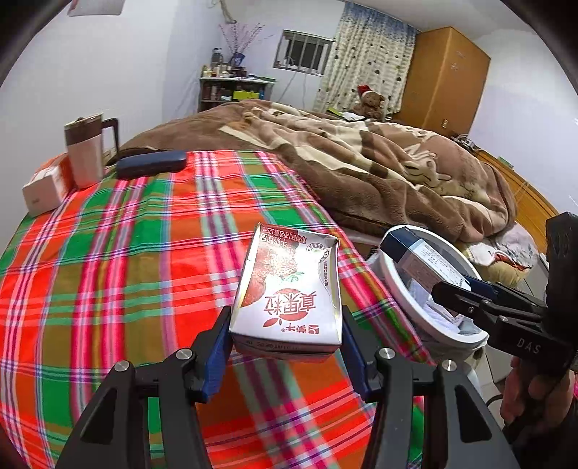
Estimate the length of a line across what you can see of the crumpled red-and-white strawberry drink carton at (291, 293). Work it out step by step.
Actual size ≈ 5.1 cm
Edge pixels: (237, 286), (340, 300)
Size in the image = √((340 - 237)² + (300 - 286)²) = 104 px
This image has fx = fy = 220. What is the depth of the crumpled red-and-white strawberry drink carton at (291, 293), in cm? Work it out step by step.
Distance from the camera = focal length · actual size / size in the image = 220 · 5.1 / 104 = 10.8 cm
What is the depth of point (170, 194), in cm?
30.4
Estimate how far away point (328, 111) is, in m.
2.046
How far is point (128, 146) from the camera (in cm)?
44.9
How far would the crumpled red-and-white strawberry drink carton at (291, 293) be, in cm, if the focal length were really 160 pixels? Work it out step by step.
Distance from the camera = focal length · actual size / size in the image = 160 · 5.1 / 104 = 7.8 cm
